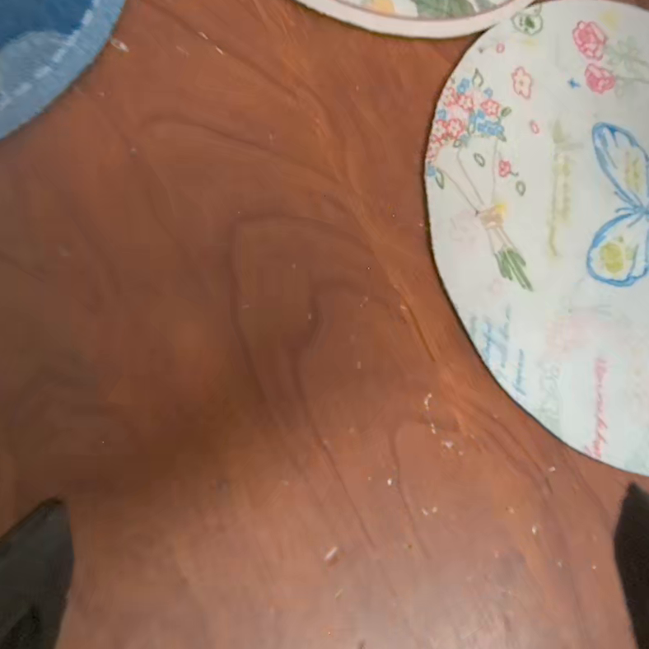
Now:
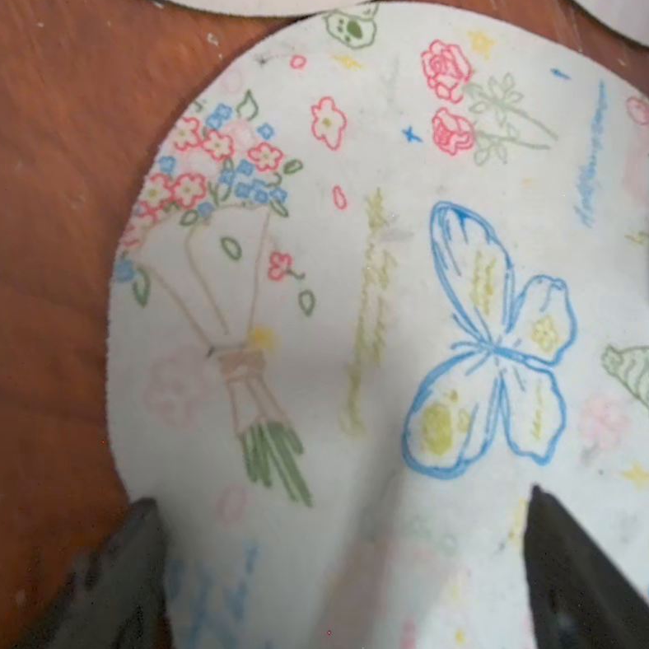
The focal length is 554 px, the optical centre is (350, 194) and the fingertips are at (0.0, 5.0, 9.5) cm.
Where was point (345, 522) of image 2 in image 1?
[555, 301]
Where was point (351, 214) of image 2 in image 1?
[542, 136]
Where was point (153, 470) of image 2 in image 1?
[456, 268]
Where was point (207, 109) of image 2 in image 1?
[457, 82]
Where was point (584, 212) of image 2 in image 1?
out of view
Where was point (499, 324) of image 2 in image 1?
[646, 197]
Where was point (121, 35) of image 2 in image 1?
[407, 61]
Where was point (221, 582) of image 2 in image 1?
[495, 322]
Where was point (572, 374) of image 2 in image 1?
out of view
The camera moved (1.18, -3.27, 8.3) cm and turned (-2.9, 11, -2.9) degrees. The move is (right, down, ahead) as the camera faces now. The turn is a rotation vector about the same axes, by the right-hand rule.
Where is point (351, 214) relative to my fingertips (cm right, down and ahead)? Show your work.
Match in image 1: (542, 136)
Lens distortion: small
With the camera's turn undone = (542, 136) rotated by (2.9, -11, 2.9) degrees = (433, 118)
Shift in y = 118 − 214 = -96 px
Pixels from centre = 118 − 194 = -76 px
Depth = (focal length × move down − pixels from centre × move ahead) / shift = (554 × (-3.27) − (-76) × 8.3) / (-96) = (-1811.58 − (-630.8)) / (-96) = -1180.78 / (-96) = 12.3 cm
Right of the camera = (x − centre x) × depth / focal length = (351 − 350) × 12.3 / 554 = 0.0 cm
Down from the camera = (y − centre y) × depth / focal length = (214 − 194) × 12.3 / 554 = 0.4 cm
From the fingertips = (right, down, depth) − fingertips = (0.0, 0.4, 12.3) − (0.0, 5.0, 9.5) = (0.0, -4.6, 2.8) cm
Between the fingers? no
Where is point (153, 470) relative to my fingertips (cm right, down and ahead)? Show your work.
Match in image 1: (456, 268)
Lens distortion: small
With the camera's turn undone = (456, 268) rotated by (2.9, -11, 2.9) degrees = (345, 241)
Shift in y = 241 − 470 = -229 px
Pixels from centre = 241 − 194 = 47 px
Depth = (focal length × move down − pixels from centre × move ahead) / shift = (554 × (-3.27) − 47 × 8.3) / (-229) = (-1811.58 − 390.1) / (-229) = -2201.68 / (-229) = 9.6 cm
Right of the camera ≈ -3.4 cm
Down from the camera ≈ 4.5 cm
From the fingertips = (right, down, depth) − fingertips = (-3.4, 4.5, 9.6) − (0.0, 5.0, 9.5) = (-3.4, -0.5, 0.1) cm
Between the fingers? maybe
